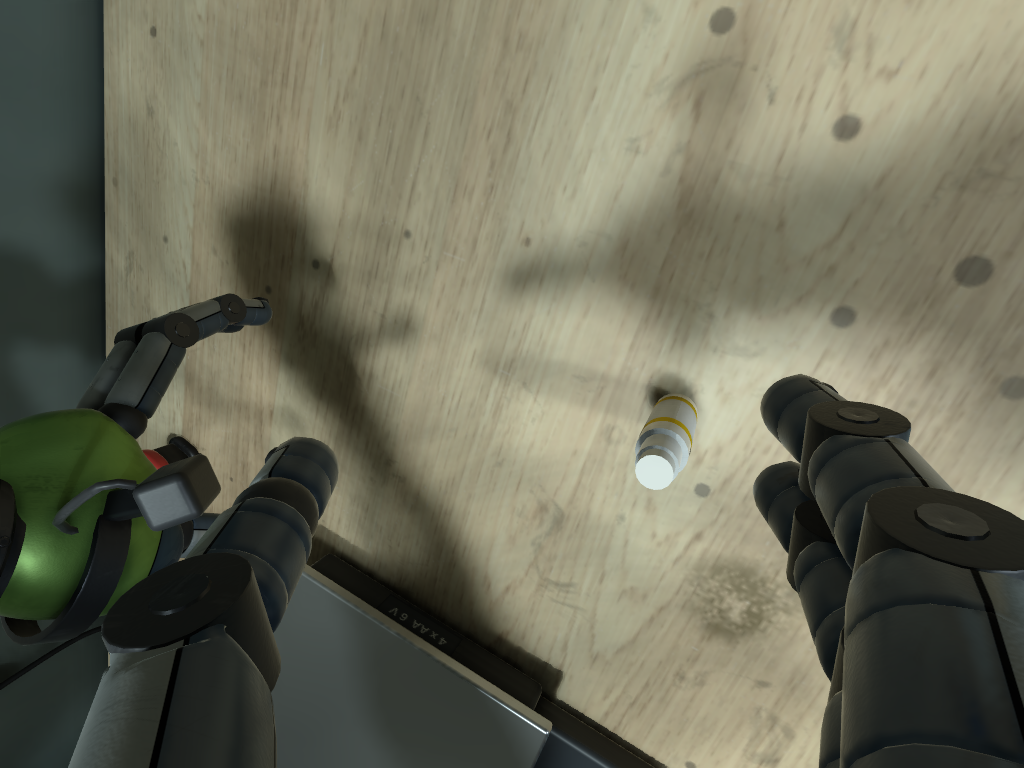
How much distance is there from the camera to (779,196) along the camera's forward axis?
0.25 metres

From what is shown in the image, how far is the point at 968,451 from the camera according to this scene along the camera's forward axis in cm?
24.7

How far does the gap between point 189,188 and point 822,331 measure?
468 millimetres

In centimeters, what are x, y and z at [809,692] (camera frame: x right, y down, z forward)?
(18.0, 18.7, 30.6)

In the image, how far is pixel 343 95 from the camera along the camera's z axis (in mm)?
336

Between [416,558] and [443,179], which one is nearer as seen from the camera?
[443,179]

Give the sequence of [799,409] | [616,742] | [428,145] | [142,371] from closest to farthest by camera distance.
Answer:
[799,409] → [142,371] → [428,145] → [616,742]

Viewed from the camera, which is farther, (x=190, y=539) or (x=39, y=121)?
(x=39, y=121)

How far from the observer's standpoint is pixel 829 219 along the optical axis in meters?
0.25

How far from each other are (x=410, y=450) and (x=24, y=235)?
0.37 m

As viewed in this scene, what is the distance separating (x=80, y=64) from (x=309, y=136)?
0.751ft

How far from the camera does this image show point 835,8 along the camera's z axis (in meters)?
0.23

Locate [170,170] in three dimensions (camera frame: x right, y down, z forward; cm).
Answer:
(-28.1, -17.6, 41.4)

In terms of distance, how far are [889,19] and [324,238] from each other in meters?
0.34

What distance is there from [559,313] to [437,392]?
0.356 ft

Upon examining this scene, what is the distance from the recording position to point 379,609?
15.61 inches

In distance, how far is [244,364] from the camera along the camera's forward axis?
0.43 metres

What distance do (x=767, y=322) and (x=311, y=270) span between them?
0.31m

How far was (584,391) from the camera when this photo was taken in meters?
0.32

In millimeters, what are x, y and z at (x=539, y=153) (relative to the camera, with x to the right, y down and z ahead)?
(16, -135, 294)

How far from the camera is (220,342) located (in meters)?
0.44

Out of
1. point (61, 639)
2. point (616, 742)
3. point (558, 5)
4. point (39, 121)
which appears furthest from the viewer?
point (39, 121)
